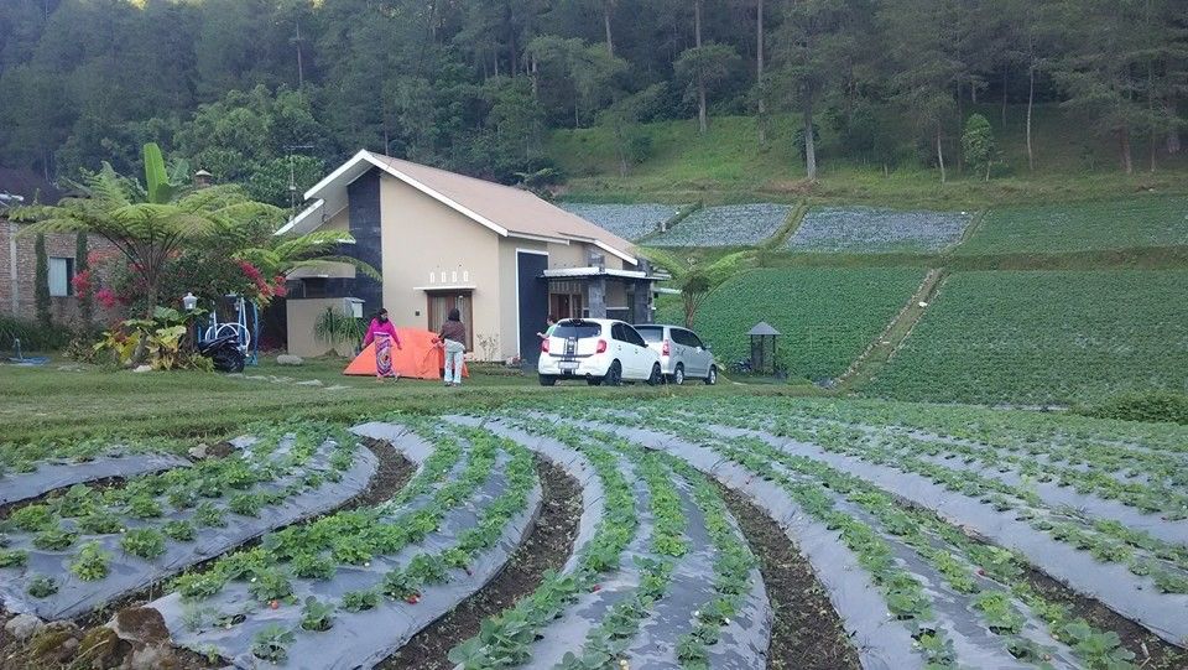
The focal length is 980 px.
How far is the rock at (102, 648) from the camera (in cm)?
462.1
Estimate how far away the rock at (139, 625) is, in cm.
468.0
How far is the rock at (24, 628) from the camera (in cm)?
516.0
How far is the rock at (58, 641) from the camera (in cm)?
476.2
